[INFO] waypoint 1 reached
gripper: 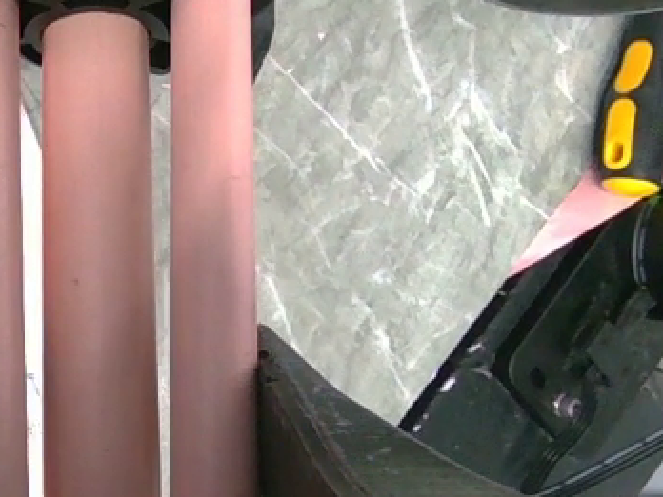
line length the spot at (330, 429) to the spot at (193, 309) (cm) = 3
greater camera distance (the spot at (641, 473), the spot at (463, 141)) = spot at (641, 473)
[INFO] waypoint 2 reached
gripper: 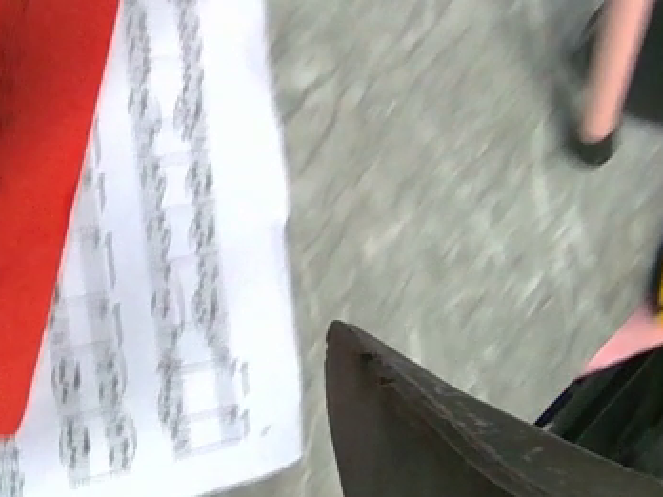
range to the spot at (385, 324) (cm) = 37
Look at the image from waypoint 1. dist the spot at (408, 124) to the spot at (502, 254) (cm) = 7
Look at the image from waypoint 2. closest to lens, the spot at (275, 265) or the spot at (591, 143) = spot at (275, 265)
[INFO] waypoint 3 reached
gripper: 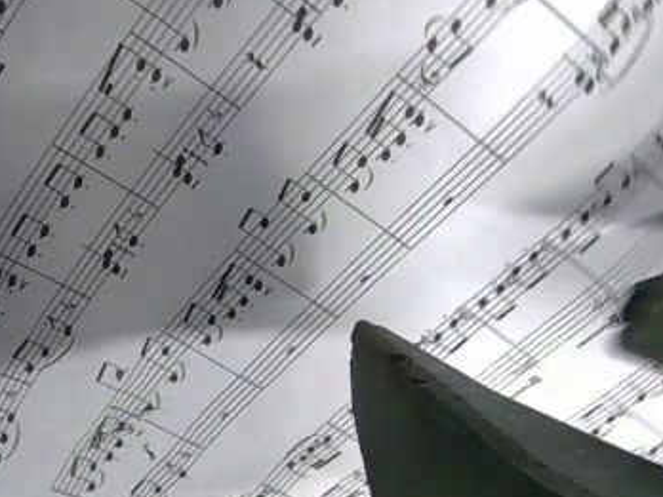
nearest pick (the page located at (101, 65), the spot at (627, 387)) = page located at (101, 65)
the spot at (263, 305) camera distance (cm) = 17
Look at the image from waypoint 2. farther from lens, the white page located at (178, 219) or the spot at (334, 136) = spot at (334, 136)
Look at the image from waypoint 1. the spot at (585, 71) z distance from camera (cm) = 38
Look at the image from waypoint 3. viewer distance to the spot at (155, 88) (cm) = 14
